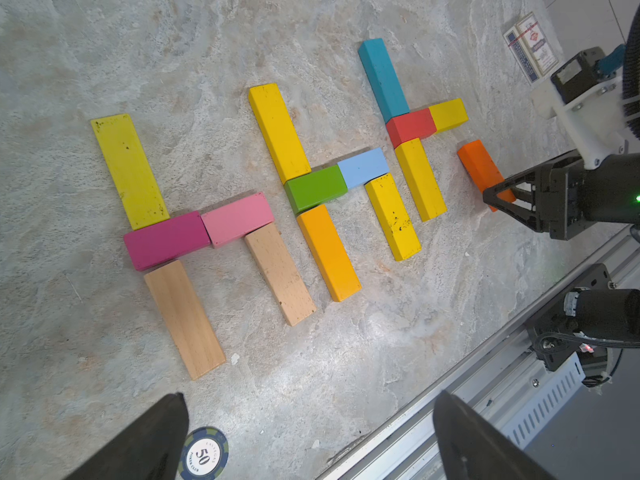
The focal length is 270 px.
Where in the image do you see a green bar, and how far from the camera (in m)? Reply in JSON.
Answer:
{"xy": [315, 189], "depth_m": 0.276}

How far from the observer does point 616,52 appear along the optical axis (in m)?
0.241

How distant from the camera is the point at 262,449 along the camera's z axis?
227 millimetres

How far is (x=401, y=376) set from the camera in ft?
0.949

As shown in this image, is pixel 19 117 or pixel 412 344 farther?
pixel 412 344

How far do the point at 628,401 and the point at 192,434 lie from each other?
0.585m

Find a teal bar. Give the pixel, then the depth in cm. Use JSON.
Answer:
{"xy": [383, 78], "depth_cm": 32.9}

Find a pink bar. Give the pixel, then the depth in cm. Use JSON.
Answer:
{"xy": [237, 218], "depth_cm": 24.4}

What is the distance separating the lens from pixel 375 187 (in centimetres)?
30.6

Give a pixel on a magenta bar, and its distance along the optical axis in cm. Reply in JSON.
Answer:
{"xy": [166, 241], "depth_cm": 21.8}

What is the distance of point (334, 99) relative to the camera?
1.011 feet

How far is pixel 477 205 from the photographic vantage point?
373mm

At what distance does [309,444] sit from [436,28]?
50.7cm

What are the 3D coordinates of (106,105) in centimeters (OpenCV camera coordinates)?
(-17.9, -10.5, 22.2)

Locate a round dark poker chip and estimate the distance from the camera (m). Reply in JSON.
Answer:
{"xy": [203, 453], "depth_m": 0.210}

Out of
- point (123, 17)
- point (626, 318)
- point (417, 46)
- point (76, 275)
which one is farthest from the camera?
point (417, 46)

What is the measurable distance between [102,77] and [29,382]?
0.744 feet

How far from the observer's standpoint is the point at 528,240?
40.1 cm

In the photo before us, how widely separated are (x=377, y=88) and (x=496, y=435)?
1.110 feet

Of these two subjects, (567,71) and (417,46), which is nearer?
(567,71)

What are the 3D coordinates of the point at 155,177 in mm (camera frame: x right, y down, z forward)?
(-142, -50, 229)

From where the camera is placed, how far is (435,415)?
9.4cm
